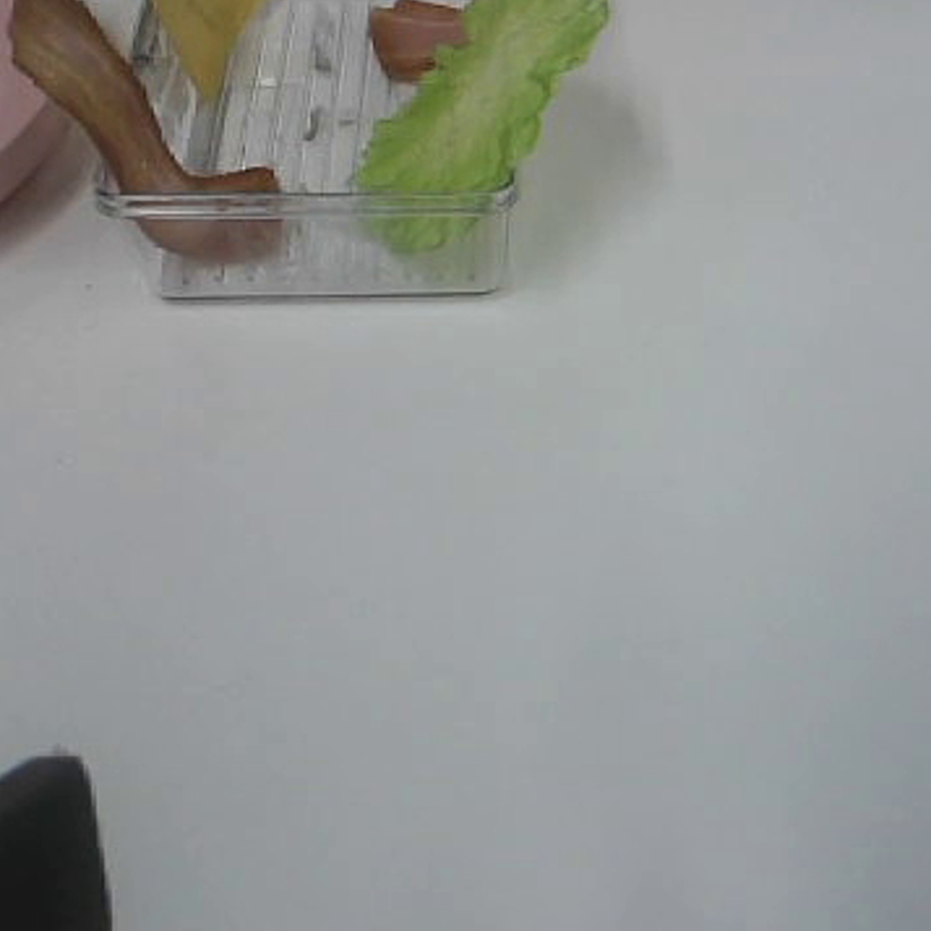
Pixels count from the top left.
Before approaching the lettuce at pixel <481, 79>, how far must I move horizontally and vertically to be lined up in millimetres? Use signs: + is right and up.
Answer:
(-25, 43)
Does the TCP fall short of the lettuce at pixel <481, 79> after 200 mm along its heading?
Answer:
yes
